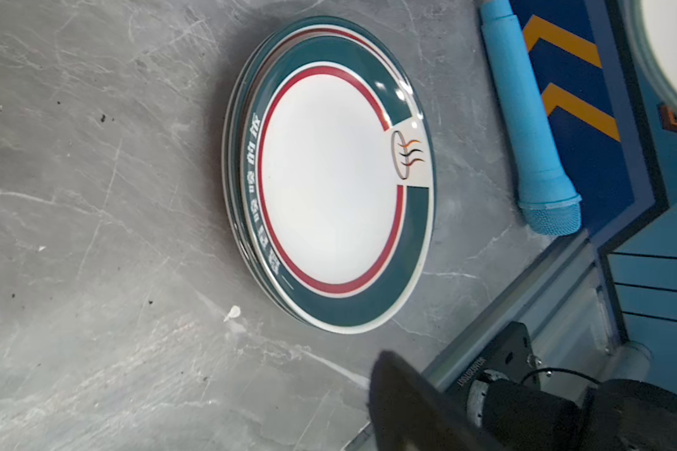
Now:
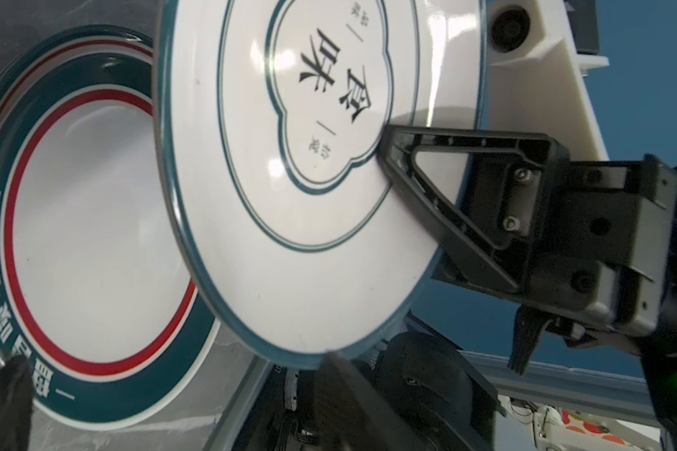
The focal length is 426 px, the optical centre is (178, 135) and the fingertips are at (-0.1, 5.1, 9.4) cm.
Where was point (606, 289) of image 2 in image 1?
out of view
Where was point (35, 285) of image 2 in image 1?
[273, 197]
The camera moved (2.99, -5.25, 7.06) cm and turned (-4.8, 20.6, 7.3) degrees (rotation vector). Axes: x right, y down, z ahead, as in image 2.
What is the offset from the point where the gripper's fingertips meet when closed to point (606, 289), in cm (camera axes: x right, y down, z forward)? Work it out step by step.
In image 1: out of view, so can't triangulate
Estimated depth ≈ 15.6 cm
Right of the camera ≈ 15.7 cm
Down from the camera ≈ 5.3 cm
Offset = (right, down, depth) - fingertips = (15.7, 5.3, 15.6) - (-0.1, 5.1, 9.4) = (15.8, 0.2, 6.2) cm
Is that point where the fingertips would close? no
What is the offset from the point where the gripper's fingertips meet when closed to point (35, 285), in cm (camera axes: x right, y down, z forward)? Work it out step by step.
In image 1: (273, 197)
Lens distortion: small
With the camera's turn undone = (273, 197) rotated by (4.8, -20.6, -7.3) degrees = (123, 157)
Parallax in y = 157 - 285 = -128 px
Pixels from centre = 157 - 135 = 22 px
Depth = (focal length · move down - pixels from centre · move ahead) / parallax = (426 · (-5.25) - 22 · 7.06) / (-128) = (-2236.5 - 155.32) / (-128) = -2391.82 / (-128) = 18.7 cm
Right of the camera ≈ -6.3 cm
Down from the camera ≈ 6.2 cm
Offset = (right, down, depth) - fingertips = (-6.3, 6.2, 18.7) - (-0.1, 5.1, 9.4) = (-6.2, 1.1, 9.3) cm
Is that point where the fingertips would close? no
